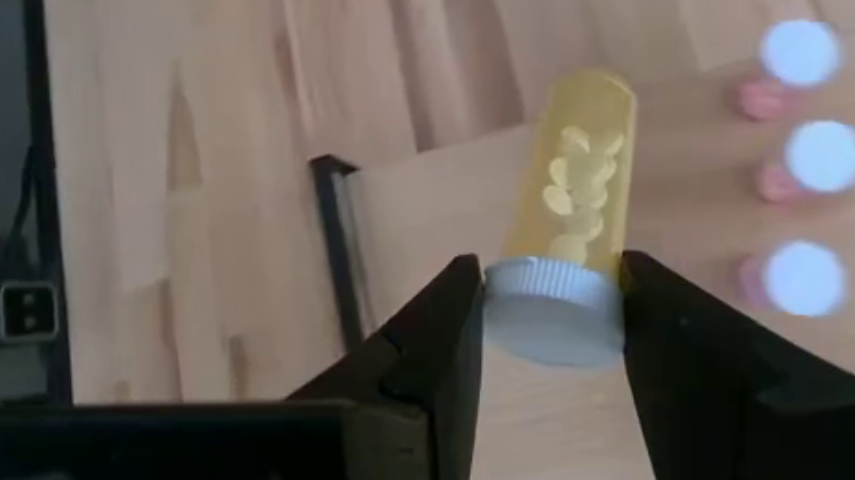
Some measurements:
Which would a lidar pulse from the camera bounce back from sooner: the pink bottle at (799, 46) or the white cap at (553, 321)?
the white cap
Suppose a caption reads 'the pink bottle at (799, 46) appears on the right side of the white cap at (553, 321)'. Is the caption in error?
no
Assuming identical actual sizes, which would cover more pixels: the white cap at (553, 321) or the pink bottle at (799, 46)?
the white cap
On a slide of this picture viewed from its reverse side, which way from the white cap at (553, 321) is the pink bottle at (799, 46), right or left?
left
